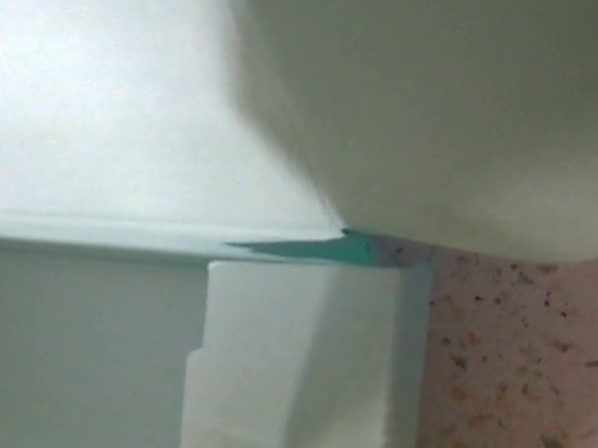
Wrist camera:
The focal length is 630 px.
Operator: Is the spot at (562, 286) farther from the camera than the spot at (348, 311)? Yes or no?
Robot: Yes.
Operator: depth of the spot at (460, 369) relative to the spot at (335, 99), how much more
Tell me briefly.
Robot: I'd say 6 cm.
Operator: If you stretched a string from the spot at (348, 311) straight to the spot at (460, 369), how long would it be? Tell me briefly.
Robot: About 5 cm.
Operator: From the camera, how far is the spot at (365, 77)? Tell me briefly.
Robot: 6 cm, roughly.
Operator: Where along the depth axis is the spot at (345, 429), counting from the camera? Tell me briefly.
Robot: About 9 cm from the camera.
